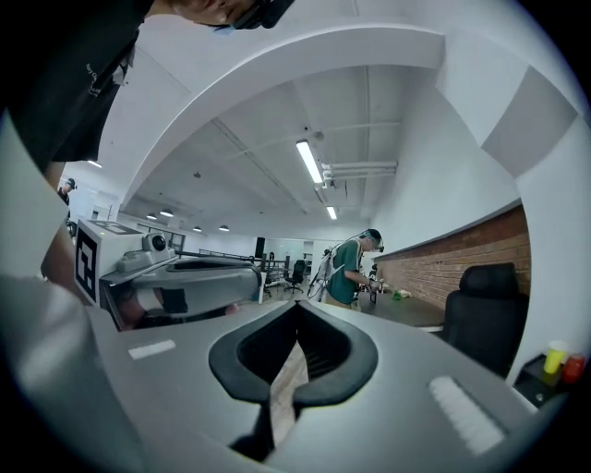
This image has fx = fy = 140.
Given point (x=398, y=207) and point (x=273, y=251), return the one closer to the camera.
point (x=398, y=207)
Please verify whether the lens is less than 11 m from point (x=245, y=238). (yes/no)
yes
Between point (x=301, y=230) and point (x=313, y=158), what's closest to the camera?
point (x=313, y=158)
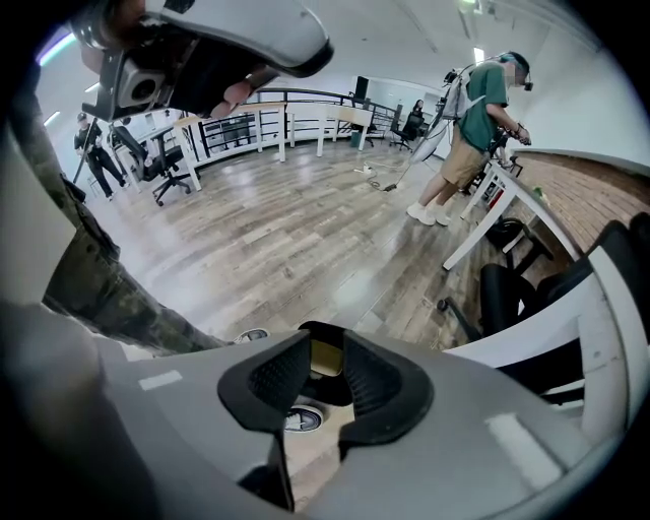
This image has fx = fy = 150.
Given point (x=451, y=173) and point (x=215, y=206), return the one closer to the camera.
point (x=451, y=173)
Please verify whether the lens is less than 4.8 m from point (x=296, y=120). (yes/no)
yes
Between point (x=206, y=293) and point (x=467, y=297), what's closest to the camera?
point (x=206, y=293)
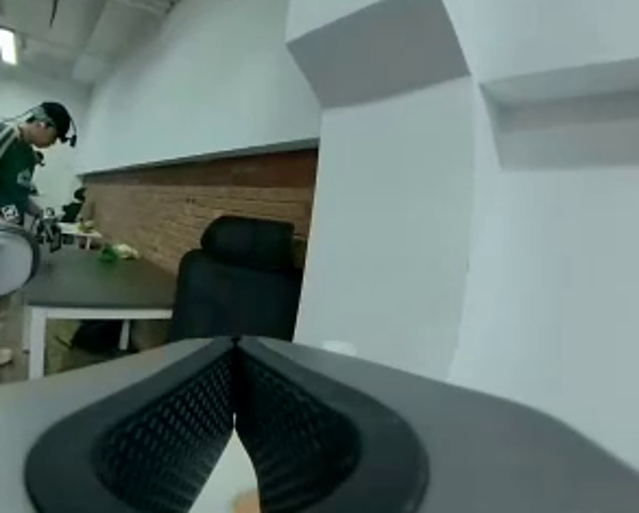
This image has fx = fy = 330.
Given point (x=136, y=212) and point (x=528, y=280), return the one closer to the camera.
point (x=528, y=280)
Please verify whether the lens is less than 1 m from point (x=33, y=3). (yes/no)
no
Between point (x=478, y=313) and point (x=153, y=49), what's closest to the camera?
point (x=478, y=313)
